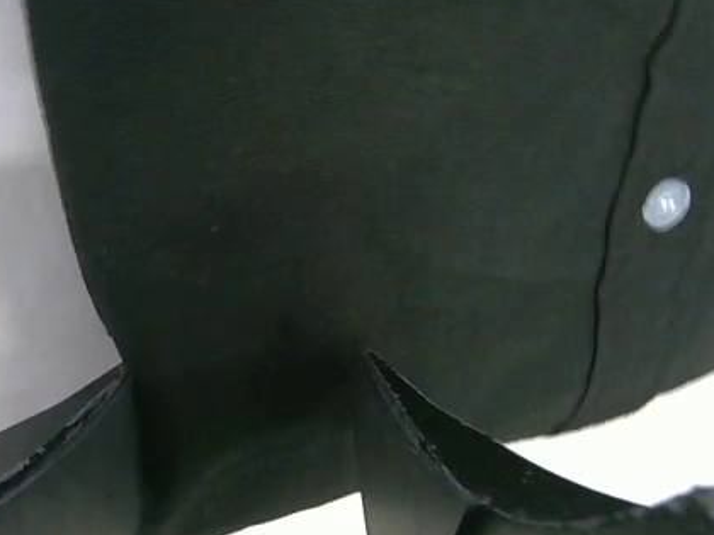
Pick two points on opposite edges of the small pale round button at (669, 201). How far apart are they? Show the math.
True size ~ 1.6 cm
Endpoints: (655, 230), (680, 180)
Size in pixels = sqrt((680 - 655)**2 + (230 - 180)**2) = 56 px
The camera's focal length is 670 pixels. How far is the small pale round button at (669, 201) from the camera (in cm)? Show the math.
Depth = focal length * true size / size in pixels = 670 * 1.6 / 56 = 19.1 cm
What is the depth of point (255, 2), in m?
0.121
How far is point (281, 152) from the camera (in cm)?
13.5
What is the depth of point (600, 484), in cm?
26.4
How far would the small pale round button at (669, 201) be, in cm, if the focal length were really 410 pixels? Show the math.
Depth = focal length * true size / size in pixels = 410 * 1.6 / 56 = 11.7 cm
